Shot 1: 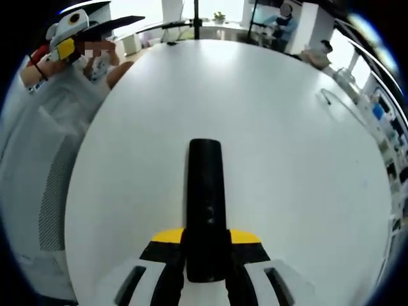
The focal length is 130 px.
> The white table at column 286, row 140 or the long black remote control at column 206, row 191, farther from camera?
white table
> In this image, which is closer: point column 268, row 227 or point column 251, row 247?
point column 251, row 247
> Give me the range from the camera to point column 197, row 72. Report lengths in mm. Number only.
254
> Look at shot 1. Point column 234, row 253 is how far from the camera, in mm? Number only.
69
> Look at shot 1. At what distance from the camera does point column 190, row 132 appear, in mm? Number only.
175
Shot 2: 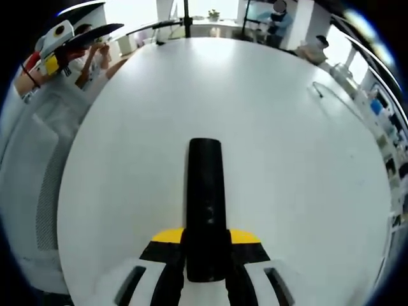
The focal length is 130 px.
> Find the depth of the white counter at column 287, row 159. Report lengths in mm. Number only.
159
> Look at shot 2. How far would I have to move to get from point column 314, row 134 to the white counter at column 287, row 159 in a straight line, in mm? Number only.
106
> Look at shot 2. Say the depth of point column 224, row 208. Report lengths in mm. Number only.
118
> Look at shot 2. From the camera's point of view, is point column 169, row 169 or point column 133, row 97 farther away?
point column 133, row 97
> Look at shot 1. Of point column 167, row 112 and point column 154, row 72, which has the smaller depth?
point column 167, row 112
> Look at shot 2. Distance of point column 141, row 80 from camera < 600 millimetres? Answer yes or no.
Yes
